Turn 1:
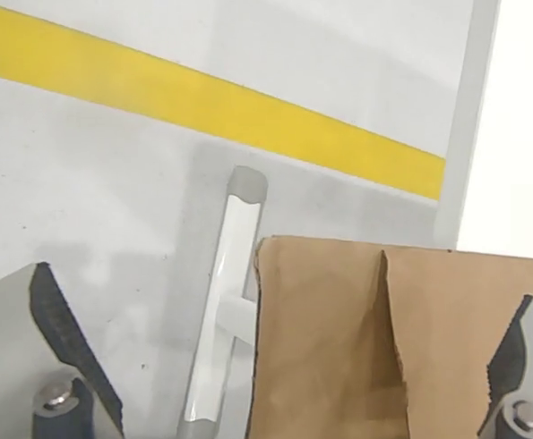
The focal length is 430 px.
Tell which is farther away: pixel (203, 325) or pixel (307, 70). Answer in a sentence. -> Pixel (307, 70) is deeper.
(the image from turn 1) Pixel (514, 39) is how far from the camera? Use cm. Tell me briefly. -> 18.3 centimetres from the camera.
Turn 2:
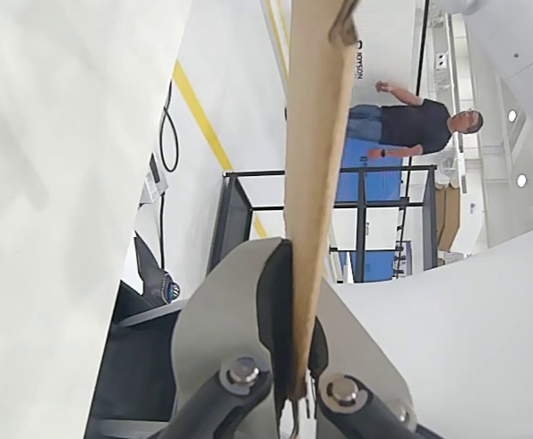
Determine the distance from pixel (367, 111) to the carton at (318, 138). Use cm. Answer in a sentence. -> It's about 400.4 centimetres.
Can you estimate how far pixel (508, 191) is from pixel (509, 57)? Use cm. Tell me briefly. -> Roughly 472.0 centimetres in a straight line.
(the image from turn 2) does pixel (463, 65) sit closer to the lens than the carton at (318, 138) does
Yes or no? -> no
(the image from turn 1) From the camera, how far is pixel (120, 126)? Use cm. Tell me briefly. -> Looks like 71.4 centimetres.
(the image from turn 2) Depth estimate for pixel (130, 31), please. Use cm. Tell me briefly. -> Close to 44.2 centimetres.
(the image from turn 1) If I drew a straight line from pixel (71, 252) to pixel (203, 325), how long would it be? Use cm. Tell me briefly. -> Roughly 23.5 centimetres.
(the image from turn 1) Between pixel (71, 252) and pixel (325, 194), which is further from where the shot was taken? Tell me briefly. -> Looks like pixel (325, 194).
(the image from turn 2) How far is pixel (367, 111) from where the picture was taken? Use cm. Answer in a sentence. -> That's 387.2 centimetres.
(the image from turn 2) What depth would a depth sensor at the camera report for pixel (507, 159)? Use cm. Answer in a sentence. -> It's about 466.7 centimetres away.
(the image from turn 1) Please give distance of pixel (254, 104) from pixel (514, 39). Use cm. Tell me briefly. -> Estimated: 64.8 centimetres.
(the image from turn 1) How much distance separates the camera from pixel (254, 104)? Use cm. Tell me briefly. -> 80.6 centimetres or so.
